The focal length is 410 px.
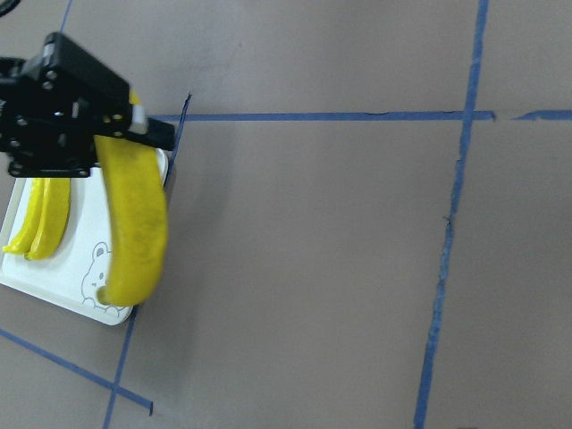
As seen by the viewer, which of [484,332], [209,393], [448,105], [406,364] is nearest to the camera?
[484,332]

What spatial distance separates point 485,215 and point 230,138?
0.34 metres

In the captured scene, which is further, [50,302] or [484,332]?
[50,302]

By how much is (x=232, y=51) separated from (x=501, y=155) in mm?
397

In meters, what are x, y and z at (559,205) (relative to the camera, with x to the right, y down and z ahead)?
(0.246, -0.007, 0.372)

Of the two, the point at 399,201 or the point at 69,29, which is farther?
the point at 69,29

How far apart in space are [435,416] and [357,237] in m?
0.19

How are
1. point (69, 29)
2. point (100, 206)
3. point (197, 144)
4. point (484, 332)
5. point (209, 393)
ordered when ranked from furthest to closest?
point (69, 29), point (100, 206), point (197, 144), point (209, 393), point (484, 332)

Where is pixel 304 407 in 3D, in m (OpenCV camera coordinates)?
(0.018, 0.209, 0.442)

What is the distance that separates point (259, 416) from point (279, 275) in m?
0.16

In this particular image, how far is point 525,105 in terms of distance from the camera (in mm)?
403

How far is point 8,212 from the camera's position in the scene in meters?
0.79

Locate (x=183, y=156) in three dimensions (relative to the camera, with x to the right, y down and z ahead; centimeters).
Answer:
(-15.2, -8.3, 60.7)

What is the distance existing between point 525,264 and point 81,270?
614 millimetres

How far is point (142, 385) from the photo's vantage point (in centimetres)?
55.1

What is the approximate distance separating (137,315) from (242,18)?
45.8cm

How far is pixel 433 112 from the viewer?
17.51 inches

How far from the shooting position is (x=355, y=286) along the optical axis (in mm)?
444

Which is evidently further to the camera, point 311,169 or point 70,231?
point 70,231

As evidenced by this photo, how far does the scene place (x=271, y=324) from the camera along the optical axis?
1.582 feet

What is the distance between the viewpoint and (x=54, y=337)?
0.65m

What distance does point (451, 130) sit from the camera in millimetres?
431

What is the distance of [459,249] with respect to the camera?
0.40 m
